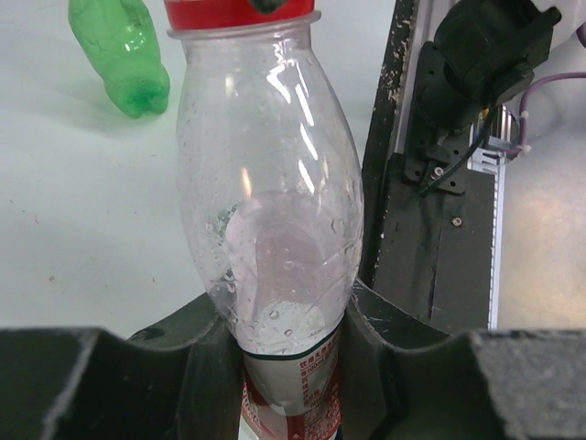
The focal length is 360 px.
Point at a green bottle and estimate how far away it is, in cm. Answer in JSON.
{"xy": [114, 34], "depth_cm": 27.3}
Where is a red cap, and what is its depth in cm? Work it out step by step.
Location: (208, 18)
Endpoints: (168, 15), (304, 15)
Apparent span = 304 - 168 = 136 px
Actual span: about 3.0 cm
Depth = focal length * actual span / apparent span = 360 * 3.0 / 136 = 7.9 cm
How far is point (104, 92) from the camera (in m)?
0.378
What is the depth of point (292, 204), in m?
0.084
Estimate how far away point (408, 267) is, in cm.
35.6
